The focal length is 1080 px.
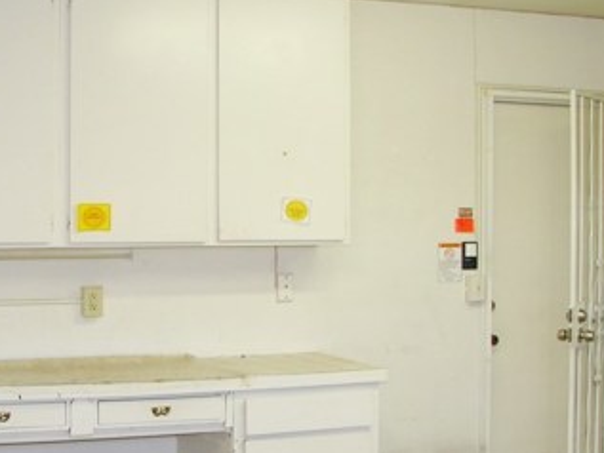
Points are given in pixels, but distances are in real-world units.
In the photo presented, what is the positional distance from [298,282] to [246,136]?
759mm

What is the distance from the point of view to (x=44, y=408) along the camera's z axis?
3572 mm

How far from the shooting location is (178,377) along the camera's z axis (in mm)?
3808

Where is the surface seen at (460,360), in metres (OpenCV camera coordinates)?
(0.70, 0.60, 4.91)

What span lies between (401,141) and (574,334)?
3.58 feet

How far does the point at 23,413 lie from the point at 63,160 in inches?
36.3

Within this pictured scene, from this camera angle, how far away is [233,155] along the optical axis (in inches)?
161

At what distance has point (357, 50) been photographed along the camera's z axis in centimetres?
471

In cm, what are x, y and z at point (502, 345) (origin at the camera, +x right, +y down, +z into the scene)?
(91, 55, 505)

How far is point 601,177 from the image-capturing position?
16.2 feet

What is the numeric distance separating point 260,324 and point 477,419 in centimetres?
115

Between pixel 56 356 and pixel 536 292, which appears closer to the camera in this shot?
pixel 56 356

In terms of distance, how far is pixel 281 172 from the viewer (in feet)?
13.7

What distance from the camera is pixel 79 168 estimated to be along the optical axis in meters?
3.85

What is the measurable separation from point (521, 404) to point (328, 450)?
1430mm

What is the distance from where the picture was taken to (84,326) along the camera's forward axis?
417 centimetres

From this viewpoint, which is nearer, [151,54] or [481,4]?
[151,54]

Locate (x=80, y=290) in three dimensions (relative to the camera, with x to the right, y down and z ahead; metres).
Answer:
(-0.86, 0.25, 4.16)

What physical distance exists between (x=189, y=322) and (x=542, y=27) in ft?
7.06

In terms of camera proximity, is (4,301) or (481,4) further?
(481,4)

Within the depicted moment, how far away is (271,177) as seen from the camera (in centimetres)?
417
